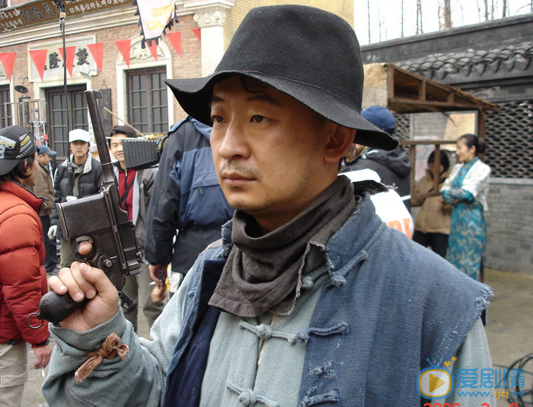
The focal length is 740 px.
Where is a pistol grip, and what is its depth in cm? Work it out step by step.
Pixel: (57, 307)
Edge pixels: (39, 310), (88, 300)
Apparent span = √((88 − 39)² + (310 − 300)²) = 50 px
Physical span ≈ 6.1 cm
Depth = focal length × physical span / apparent span = 740 × 6.1 / 50 = 90.3 cm
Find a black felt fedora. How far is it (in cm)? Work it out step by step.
Pixel: (293, 67)
Edge pixels: (165, 80), (362, 78)
Apparent span = √((362 − 165)² + (80 − 78)²) = 197 px
Physical span ≈ 23.6 cm
Depth = focal length × physical span / apparent span = 740 × 23.6 / 197 = 88.6 cm
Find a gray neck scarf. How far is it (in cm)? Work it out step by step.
Pixel: (278, 255)
Edge pixels: (219, 308), (352, 185)
Apparent span = √((352 − 219)² + (308 − 185)²) = 181 px
Physical span ≈ 22.1 cm
Depth = focal length × physical span / apparent span = 740 × 22.1 / 181 = 90.4 cm
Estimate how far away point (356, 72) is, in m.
0.910
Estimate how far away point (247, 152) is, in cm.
87.9
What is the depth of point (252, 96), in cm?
88.1
